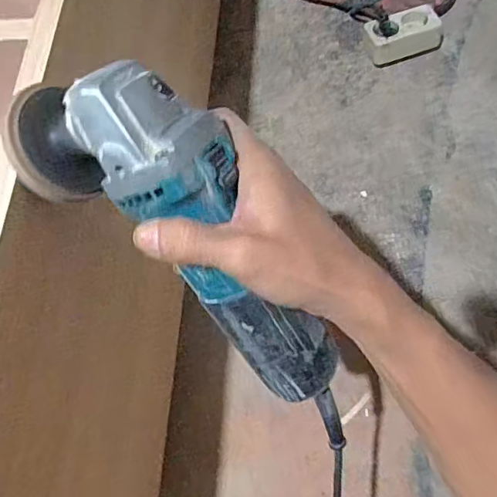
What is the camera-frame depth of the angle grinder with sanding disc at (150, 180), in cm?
30.4
